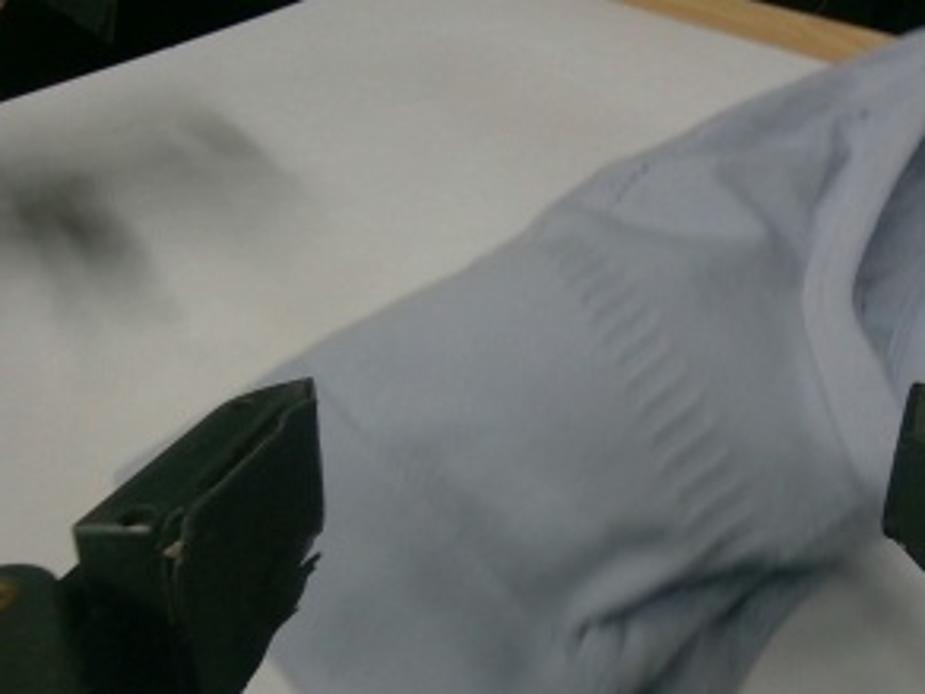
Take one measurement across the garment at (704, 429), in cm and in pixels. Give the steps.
Real size ≈ 12.9 cm
Endpoints: (564, 202), (803, 590)
Size in pixels = √((803 - 564)² + (590 - 202)²) = 456 px
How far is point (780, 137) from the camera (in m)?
0.23
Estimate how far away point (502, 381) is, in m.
0.17
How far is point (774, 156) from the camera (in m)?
0.22
